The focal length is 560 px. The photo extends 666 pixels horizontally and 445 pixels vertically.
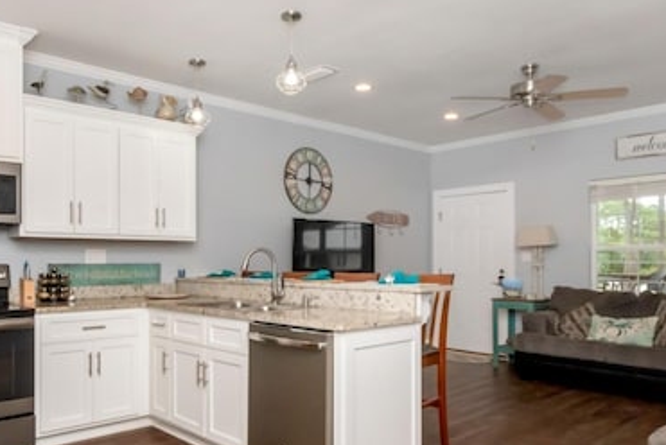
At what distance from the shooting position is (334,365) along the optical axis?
251cm

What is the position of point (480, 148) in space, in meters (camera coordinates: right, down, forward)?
(1.76, -0.87, 7.08)

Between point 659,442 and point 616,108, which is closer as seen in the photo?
point 659,442

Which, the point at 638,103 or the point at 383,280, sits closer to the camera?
the point at 383,280

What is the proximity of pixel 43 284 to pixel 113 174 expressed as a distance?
0.93 meters

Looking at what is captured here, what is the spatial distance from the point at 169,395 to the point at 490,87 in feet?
11.8

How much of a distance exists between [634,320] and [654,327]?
18 centimetres

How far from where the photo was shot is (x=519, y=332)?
589 centimetres

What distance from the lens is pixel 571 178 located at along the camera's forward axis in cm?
631

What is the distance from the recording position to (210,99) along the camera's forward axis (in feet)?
16.7

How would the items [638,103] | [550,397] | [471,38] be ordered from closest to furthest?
1. [471,38]
2. [550,397]
3. [638,103]

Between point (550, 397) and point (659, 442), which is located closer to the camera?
point (659, 442)

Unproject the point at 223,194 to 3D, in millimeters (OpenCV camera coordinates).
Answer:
(-1012, -242, 5111)

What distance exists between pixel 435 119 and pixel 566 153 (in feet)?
4.96

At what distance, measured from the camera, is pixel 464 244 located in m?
7.12

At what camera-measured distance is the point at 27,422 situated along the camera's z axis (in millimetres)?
3146

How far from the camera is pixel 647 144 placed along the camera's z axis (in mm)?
5804

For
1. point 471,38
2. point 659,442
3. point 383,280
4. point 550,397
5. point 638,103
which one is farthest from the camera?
point 638,103

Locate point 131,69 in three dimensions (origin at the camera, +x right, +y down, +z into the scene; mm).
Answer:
(-1565, -1174, 4362)

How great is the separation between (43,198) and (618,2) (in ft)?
12.3

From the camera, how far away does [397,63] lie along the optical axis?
4.38m

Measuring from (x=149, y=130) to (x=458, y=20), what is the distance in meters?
2.32

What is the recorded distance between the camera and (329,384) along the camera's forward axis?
2510 millimetres
